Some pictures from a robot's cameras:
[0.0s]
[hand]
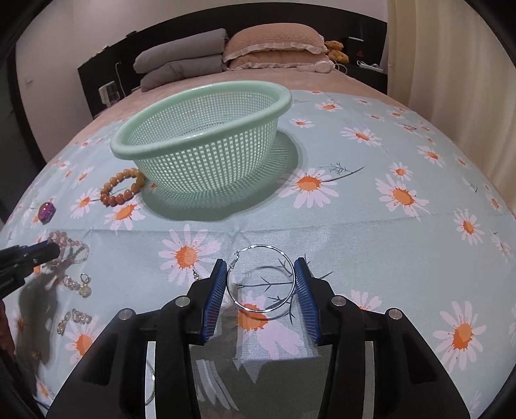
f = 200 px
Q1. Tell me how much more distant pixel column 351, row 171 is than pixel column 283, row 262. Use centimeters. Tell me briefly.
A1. Pixel column 351, row 171 is farther by 5.7 centimeters.

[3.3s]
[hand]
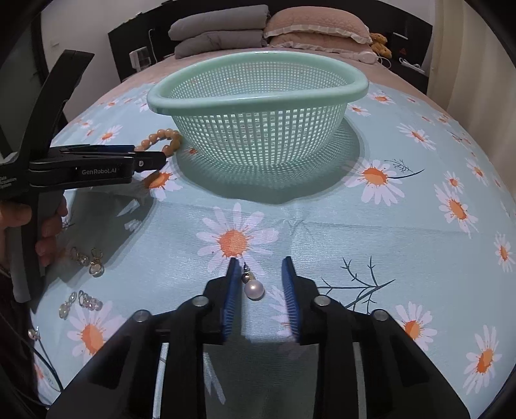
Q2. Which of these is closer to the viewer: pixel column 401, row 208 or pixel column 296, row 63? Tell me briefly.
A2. Pixel column 401, row 208, it seems.

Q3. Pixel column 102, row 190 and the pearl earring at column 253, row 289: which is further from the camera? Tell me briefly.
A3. Probably pixel column 102, row 190.

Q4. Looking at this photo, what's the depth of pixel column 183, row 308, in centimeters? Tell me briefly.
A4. It's roughly 7.0 centimeters from the lens.

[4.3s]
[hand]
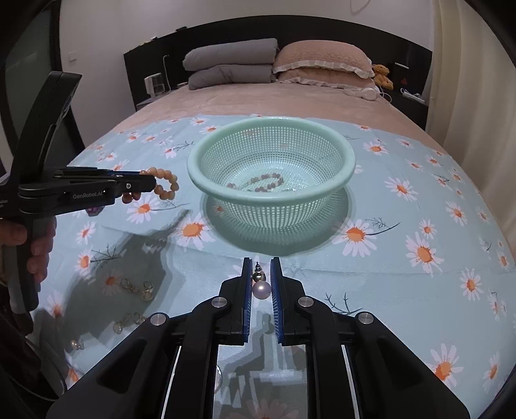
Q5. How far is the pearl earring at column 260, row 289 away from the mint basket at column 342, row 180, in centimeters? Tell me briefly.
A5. roughly 12.8 centimeters

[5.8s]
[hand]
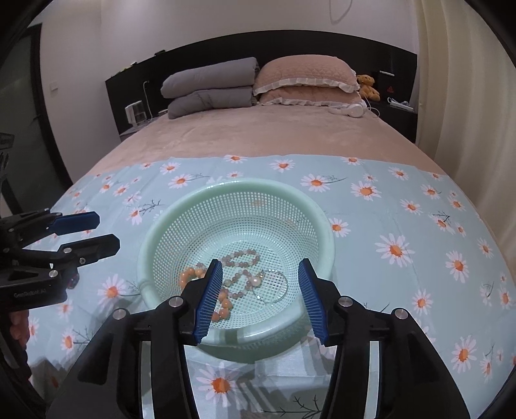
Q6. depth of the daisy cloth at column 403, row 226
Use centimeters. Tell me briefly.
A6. Looks like 26.8 centimeters.

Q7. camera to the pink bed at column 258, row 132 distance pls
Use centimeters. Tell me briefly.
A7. Estimated at 65.6 centimeters.

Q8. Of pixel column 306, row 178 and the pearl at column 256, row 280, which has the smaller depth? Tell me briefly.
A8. It's the pearl at column 256, row 280.

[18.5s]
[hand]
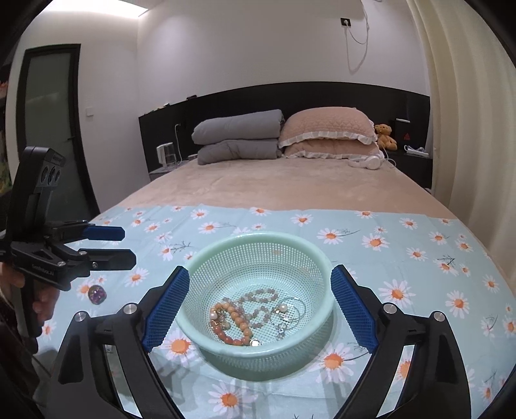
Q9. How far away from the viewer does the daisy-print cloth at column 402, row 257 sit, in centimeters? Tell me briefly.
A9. About 31.0 centimeters from the camera.

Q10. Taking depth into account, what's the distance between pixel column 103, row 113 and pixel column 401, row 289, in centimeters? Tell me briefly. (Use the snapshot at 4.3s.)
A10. roughly 233.6 centimeters

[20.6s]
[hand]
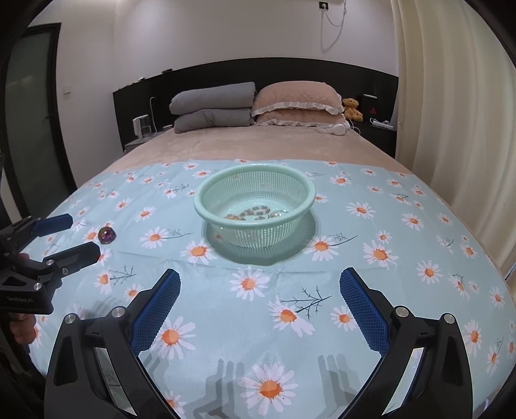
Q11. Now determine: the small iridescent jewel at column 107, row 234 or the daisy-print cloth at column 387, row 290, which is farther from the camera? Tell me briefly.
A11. That's the small iridescent jewel.

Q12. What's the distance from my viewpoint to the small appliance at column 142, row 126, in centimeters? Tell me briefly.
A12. Roughly 149.8 centimeters.

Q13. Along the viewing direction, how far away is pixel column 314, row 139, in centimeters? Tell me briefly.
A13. 92.8 centimeters or so.

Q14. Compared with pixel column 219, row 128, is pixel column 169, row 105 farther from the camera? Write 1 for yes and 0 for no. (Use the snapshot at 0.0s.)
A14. 1

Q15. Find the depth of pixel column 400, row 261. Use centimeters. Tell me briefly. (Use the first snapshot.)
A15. 12.7 centimeters.

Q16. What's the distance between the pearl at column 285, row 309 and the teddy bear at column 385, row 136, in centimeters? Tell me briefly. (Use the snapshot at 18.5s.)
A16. Just about 159.5 centimeters.

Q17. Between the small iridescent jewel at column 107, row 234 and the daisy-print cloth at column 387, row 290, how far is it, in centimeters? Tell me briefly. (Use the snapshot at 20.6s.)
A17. 52.3 centimeters

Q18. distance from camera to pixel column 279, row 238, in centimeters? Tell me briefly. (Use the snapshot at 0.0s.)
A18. Pixel column 279, row 238 sits about 15.6 centimeters away.

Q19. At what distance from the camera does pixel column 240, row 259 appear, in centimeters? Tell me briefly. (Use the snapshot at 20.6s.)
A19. The camera is 30.3 centimeters from pixel column 240, row 259.

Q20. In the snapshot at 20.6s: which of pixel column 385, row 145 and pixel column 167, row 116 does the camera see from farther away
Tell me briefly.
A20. Pixel column 167, row 116 is the farther one.

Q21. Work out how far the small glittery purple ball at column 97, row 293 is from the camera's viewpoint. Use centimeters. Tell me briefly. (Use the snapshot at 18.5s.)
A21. Roughly 27.6 centimeters from the viewpoint.

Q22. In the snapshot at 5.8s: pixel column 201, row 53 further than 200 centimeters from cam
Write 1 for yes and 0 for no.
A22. 0

